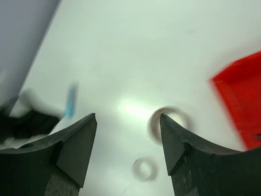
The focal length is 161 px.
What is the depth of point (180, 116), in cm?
38.1
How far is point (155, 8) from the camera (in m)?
0.472
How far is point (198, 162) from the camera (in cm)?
6.0
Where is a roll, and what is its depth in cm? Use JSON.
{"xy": [155, 123], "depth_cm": 39.6}
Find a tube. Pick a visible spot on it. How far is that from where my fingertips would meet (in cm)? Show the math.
Where the fingertips would meet: pixel (127, 117), depth ~ 14.9 cm
Tube: pixel (71, 100), depth ~ 51.4 cm
Forward = object depth - fingertip depth = 51.4 - 14.9 = 36.5 cm
Right of the fingertips ~ -19.5 cm
Down from the fingertips ~ -0.8 cm
Distance = sqrt(forward**2 + right**2 + down**2) = sqrt(36.5**2 + (-19.5)**2 + (-0.8)**2) = 41.4 cm
